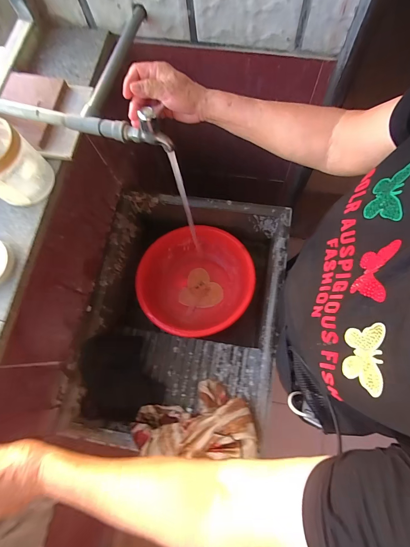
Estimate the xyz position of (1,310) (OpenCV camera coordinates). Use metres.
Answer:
(-0.318, 0.059, 0.475)

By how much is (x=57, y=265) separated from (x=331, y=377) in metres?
0.521

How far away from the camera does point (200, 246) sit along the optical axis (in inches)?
33.65

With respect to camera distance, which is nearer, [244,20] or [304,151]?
[304,151]

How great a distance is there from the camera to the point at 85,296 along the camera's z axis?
0.693m

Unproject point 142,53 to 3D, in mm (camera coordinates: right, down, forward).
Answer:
(-140, -501, 662)

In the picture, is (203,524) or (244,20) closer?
(203,524)

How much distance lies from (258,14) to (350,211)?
0.476 m

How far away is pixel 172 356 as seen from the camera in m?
0.703

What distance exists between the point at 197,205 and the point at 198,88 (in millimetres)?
325

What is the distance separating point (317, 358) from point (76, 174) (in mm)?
553

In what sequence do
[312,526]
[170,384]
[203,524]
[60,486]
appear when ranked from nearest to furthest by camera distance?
[312,526], [203,524], [60,486], [170,384]

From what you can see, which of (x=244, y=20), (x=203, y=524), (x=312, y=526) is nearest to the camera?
(x=312, y=526)

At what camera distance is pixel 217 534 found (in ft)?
0.774

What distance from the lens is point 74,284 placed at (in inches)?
25.16

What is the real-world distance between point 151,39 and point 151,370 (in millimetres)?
752

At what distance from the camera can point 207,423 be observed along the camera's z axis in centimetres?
55.9

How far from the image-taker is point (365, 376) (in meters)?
0.225

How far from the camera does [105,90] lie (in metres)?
0.491

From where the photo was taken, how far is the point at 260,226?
30.42 inches

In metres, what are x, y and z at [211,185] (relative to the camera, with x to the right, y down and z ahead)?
(0.029, -0.329, 1.074)

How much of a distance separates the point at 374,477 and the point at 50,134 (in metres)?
0.638

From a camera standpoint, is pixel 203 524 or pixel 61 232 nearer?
pixel 203 524
